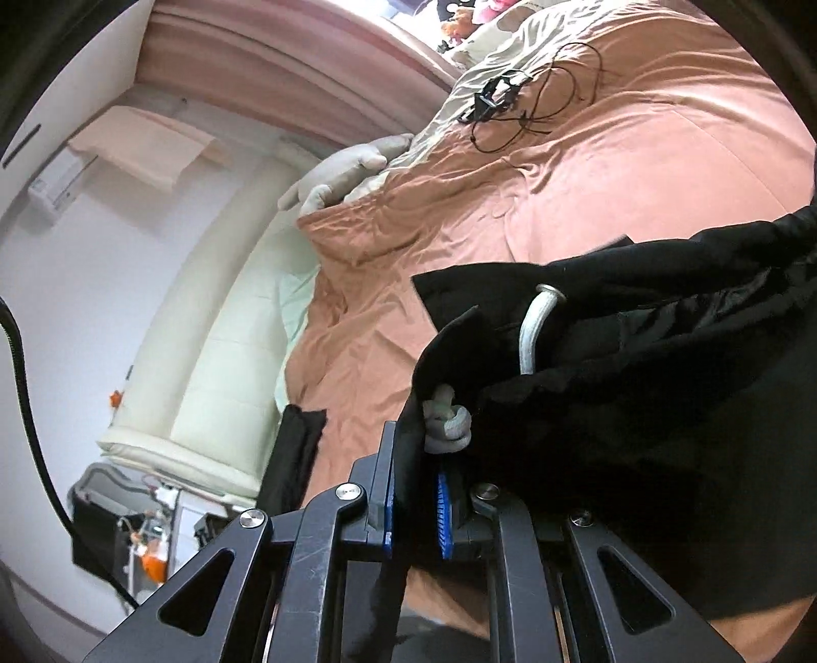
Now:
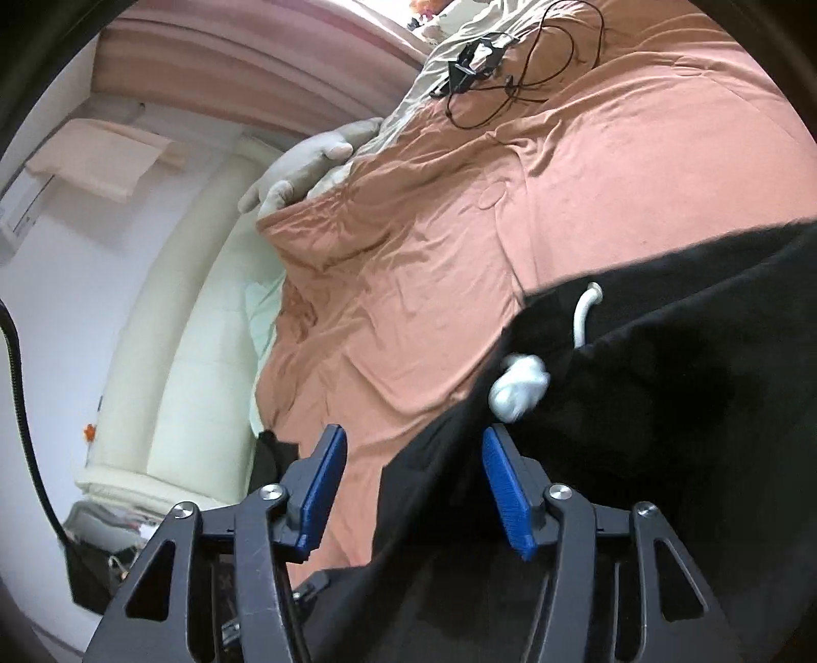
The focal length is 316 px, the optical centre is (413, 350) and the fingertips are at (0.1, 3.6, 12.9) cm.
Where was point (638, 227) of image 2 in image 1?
[601, 227]
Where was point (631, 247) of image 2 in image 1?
[595, 241]
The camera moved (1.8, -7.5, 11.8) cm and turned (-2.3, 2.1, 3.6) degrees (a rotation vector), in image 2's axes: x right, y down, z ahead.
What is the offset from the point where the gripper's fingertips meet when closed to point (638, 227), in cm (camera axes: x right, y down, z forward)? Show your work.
In image 1: (601, 227)
Lens distortion: too large to triangulate
Depth by eye: about 20.2 cm
Right of the camera: about 19.1 cm
Down from the camera: about -10.4 cm
Offset = (right, down, depth) - fingertips = (19.1, -10.4, 20.2) - (0.1, 3.6, 12.9) = (19.0, -14.0, 7.3) cm
Would the fingertips close on that exact spot? no
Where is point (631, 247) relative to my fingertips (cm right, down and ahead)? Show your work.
In image 1: (595, 241)
Lens distortion: too large to triangulate
Depth by eye: about 20.5 cm
Right of the camera: about 18.1 cm
Down from the camera: about -8.6 cm
Offset = (right, down, depth) - fingertips = (18.1, -8.6, 20.5) - (0.1, 3.6, 12.9) = (18.0, -12.2, 7.6) cm
Would the fingertips close on that exact spot? no
